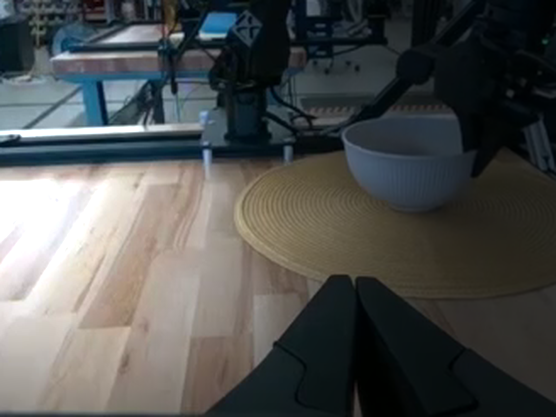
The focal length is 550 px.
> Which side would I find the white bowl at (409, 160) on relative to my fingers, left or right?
Right
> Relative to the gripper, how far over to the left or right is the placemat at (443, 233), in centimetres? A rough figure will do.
Right by 12 centimetres
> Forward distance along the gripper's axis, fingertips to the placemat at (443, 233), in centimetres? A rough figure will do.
Roughly 40 centimetres
